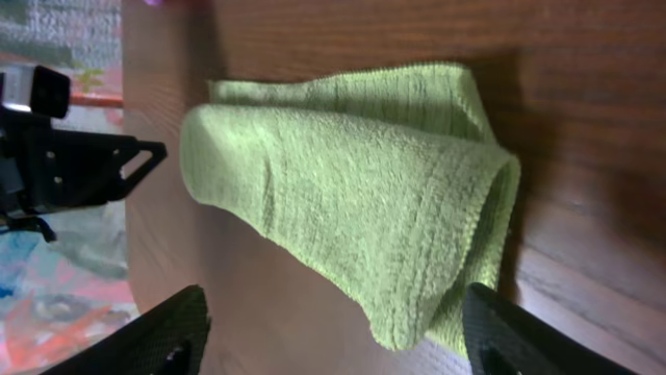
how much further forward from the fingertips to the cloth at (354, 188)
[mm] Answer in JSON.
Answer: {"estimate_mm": 73}
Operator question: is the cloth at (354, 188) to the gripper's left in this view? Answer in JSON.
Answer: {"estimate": false}
